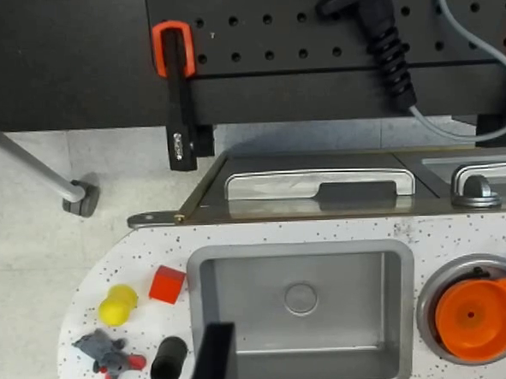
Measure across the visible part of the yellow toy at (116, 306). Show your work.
Actual span ~ 5.0 cm
Endpoints: (104, 324), (130, 288)
Apparent span = sqrt((130 - 104)**2 + (324 - 288)**2) = 44 px
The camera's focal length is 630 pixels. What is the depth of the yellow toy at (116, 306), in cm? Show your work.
Depth = focal length * actual span / apparent span = 630 * 5.0 / 44 = 71.6 cm
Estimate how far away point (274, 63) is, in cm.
48.2
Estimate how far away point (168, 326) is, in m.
0.729
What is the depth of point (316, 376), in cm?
76.4
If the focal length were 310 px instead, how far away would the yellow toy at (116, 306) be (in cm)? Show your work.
Depth = focal length * actual span / apparent span = 310 * 5.0 / 44 = 35.2 cm
